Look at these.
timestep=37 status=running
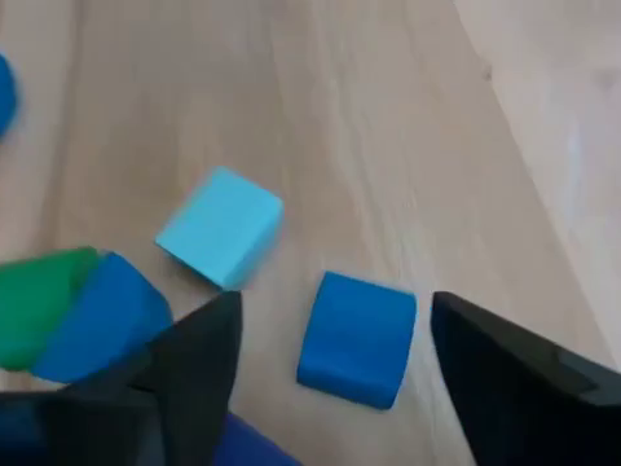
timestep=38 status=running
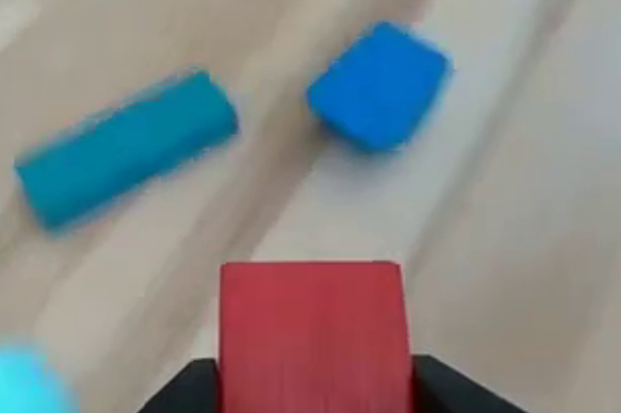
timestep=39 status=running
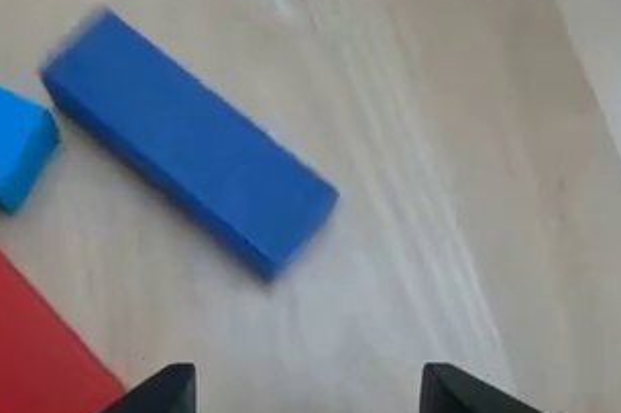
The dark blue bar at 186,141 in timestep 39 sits 15.4 cm from the camera.
